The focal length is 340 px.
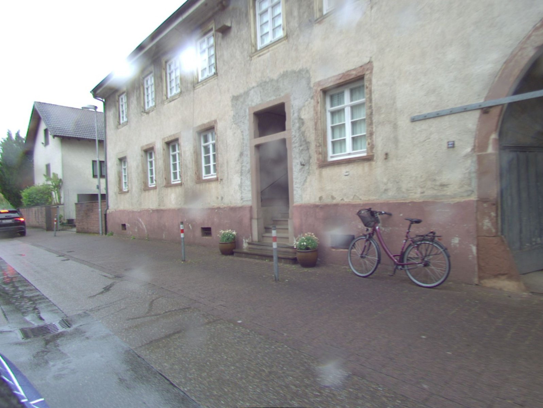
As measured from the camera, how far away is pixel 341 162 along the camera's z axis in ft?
21.8

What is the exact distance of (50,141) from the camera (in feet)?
87.1

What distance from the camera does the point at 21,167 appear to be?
29.8 metres

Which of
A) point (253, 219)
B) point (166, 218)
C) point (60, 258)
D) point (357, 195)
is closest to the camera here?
point (357, 195)

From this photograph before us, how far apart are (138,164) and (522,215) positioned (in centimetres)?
1290

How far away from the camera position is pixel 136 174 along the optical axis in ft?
46.2

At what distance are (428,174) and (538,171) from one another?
1.61 m

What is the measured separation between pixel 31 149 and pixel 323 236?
3257cm

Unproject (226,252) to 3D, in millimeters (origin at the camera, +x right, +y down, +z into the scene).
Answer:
(-1162, 1220, 8733)

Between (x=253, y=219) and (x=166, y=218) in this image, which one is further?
(x=166, y=218)

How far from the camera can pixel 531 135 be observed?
5186 mm

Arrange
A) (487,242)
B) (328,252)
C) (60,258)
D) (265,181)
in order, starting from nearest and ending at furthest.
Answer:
(487,242) → (328,252) → (265,181) → (60,258)

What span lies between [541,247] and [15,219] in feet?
74.1

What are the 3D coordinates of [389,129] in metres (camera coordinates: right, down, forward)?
(2.07, -1.26, 5.89)

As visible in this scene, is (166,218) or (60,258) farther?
(166,218)

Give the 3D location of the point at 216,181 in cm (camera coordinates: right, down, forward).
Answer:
(-161, -63, 984)

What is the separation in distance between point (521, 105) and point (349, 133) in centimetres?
278

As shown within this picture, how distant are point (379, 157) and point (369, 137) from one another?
46cm

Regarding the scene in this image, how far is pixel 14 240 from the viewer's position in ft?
58.4

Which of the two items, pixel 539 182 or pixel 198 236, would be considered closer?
pixel 539 182

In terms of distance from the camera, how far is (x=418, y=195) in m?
5.53

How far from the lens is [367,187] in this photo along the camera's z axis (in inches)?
245

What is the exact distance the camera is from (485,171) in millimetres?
4857
